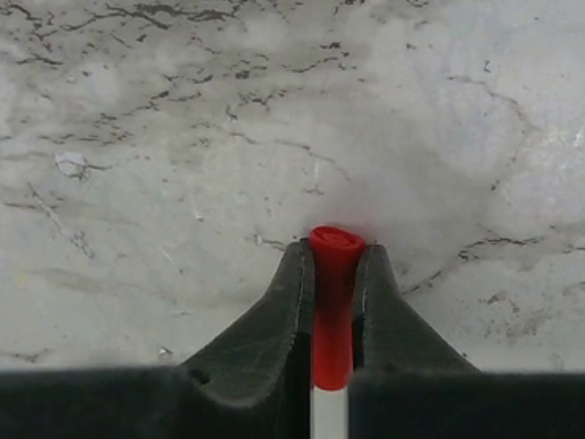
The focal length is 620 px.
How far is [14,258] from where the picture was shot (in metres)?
0.172

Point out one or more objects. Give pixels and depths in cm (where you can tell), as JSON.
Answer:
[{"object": "red pen cap", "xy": [331, 333]}, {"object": "marble table", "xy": [524, 81], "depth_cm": 12.8}]

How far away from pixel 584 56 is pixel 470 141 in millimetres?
30

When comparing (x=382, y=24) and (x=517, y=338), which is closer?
(x=382, y=24)

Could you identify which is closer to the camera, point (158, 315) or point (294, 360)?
point (294, 360)

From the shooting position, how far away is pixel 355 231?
0.150m

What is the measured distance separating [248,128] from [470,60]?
0.053 meters

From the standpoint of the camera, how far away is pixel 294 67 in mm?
137

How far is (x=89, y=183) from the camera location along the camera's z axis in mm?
159

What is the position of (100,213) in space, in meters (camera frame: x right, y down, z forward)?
(-0.047, -0.002, 0.161)

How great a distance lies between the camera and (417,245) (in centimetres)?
14.8

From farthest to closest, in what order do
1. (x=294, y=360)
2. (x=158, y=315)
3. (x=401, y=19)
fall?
(x=158, y=315) → (x=401, y=19) → (x=294, y=360)

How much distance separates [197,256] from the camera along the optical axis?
161 mm

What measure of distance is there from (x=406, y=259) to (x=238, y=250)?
4.2 cm

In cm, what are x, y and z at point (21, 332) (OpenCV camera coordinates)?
(-7.4, 3.1, 18.2)

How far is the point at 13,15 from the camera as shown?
14.5cm

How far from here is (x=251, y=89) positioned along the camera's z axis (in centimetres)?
14.1

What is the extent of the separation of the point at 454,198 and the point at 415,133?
0.060ft
